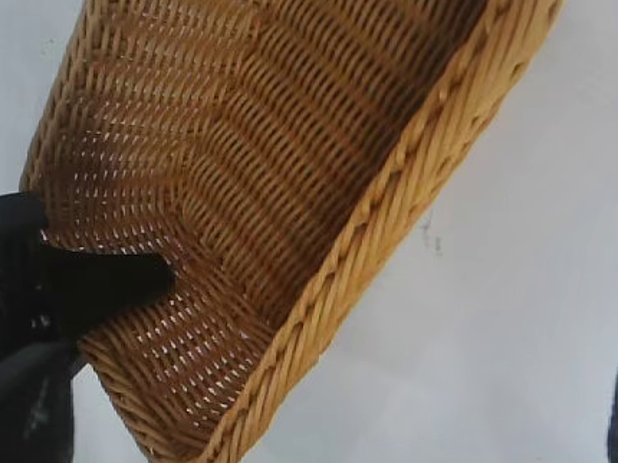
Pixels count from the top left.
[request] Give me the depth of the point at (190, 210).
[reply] 16.2 inches
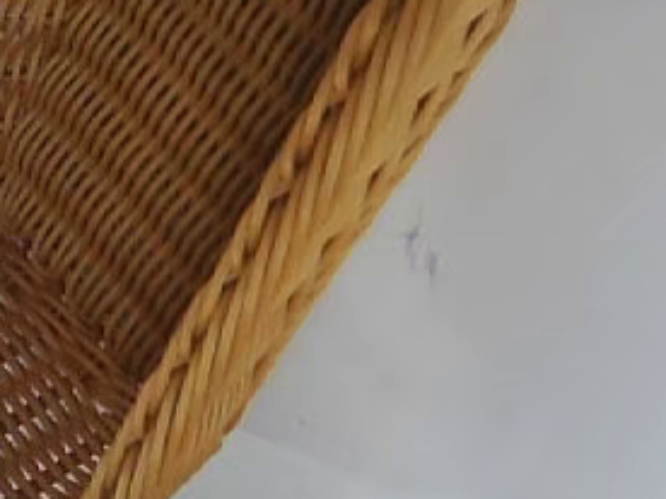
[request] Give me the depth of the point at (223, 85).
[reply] 13.7 inches
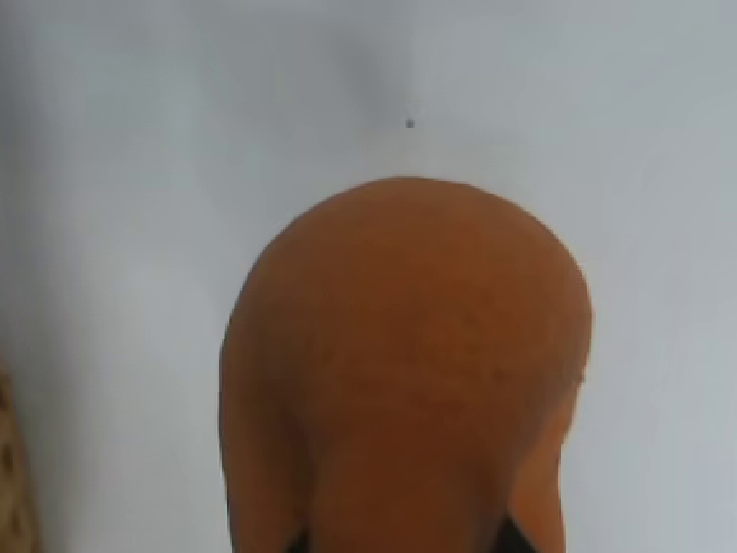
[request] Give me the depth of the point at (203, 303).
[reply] 10.3 inches
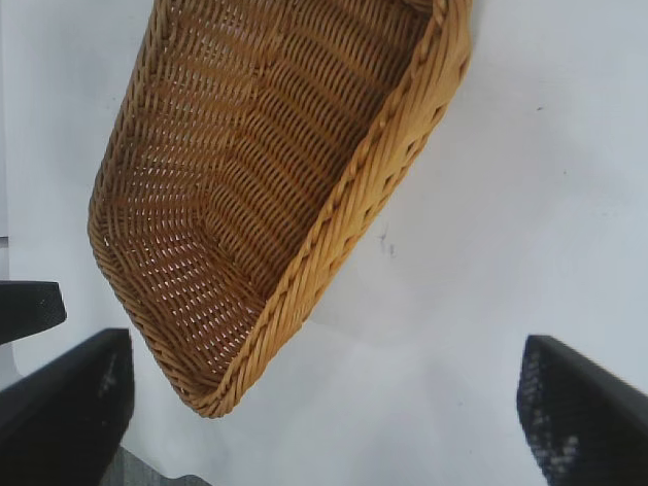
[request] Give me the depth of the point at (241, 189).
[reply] 15.3 inches
